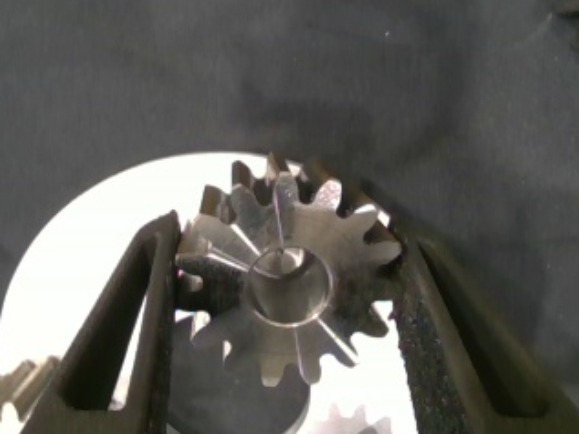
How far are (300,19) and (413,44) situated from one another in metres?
0.030

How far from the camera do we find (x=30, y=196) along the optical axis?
0.554ft

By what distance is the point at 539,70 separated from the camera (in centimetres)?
16.2

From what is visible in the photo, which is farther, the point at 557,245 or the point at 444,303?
the point at 557,245

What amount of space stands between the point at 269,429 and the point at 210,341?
0.081 metres

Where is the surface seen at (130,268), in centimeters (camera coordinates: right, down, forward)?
(-2.7, 0.9, 10.0)

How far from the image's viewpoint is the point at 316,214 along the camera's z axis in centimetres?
10.9

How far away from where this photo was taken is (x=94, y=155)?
0.544 ft

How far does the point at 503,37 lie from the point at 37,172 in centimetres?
13.2

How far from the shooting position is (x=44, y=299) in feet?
0.562

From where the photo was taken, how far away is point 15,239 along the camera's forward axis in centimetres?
17.2

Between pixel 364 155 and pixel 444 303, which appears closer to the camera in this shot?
pixel 444 303

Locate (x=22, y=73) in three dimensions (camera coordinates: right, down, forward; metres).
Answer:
(-0.075, -0.040, 0.161)

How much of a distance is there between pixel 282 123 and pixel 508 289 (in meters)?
0.080

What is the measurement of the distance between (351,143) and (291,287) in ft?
0.209

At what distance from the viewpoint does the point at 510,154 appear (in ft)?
0.546

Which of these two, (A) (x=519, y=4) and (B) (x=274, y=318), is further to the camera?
(A) (x=519, y=4)

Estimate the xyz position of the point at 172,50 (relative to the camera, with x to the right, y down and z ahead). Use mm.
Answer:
(-32, -45, 160)

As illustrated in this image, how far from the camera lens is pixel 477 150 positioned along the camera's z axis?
0.166m

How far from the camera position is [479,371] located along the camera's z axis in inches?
3.67

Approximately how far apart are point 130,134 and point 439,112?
8.4cm
